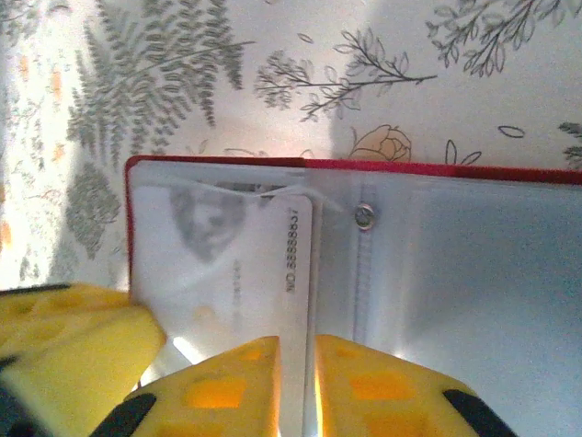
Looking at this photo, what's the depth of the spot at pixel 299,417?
109 millimeters.
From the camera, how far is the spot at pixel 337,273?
101 millimeters.
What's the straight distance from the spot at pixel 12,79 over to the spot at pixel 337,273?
309 millimeters.
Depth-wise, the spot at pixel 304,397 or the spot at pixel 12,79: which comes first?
The spot at pixel 304,397.
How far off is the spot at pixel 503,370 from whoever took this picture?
79 millimeters.
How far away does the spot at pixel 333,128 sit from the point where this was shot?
105 millimeters.
